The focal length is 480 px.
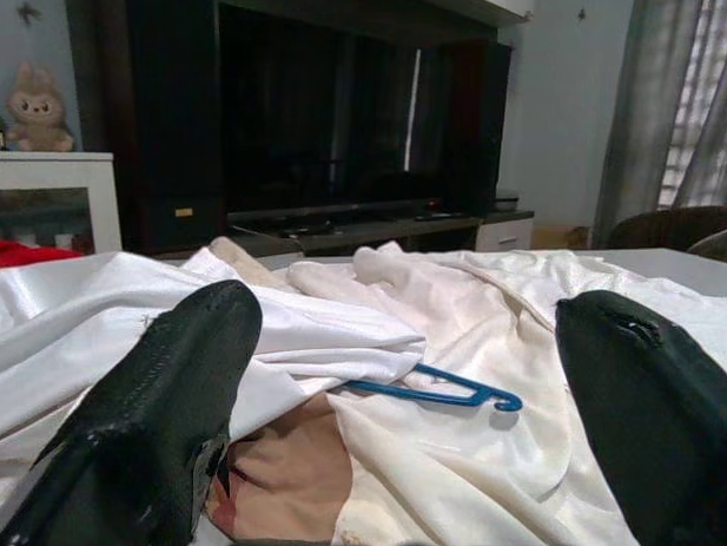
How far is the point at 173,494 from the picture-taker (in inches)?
2.66

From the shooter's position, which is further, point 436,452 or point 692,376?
point 436,452

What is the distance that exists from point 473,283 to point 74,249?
1.147 m

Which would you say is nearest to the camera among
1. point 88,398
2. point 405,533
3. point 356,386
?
point 88,398

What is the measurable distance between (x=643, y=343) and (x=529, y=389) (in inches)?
10.91

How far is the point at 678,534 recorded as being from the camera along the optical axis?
0.067 meters

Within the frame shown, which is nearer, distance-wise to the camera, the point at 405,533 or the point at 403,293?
the point at 405,533

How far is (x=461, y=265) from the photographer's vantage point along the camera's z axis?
2.062 ft

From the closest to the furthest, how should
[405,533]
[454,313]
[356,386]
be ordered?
[405,533] < [356,386] < [454,313]

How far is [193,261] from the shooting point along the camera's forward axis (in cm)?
40.5

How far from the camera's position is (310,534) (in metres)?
0.224

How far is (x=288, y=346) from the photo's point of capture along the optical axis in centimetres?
30.4

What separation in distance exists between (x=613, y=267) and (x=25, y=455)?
0.854 metres

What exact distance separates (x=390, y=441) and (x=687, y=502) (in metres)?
0.208

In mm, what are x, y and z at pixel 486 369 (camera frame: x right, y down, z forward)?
(94, 74, 362)

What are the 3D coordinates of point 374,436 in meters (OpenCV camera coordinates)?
(0.006, 0.091, 0.263)

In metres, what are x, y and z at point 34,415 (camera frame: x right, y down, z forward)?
(-0.162, 0.070, 0.233)

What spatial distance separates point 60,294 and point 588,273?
0.747 metres

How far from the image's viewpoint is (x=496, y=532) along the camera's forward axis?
23.4 centimetres

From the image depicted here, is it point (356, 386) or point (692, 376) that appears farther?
point (356, 386)

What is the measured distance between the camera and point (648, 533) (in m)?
0.072

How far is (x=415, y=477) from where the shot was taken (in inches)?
9.69

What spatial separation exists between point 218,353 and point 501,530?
0.699 feet
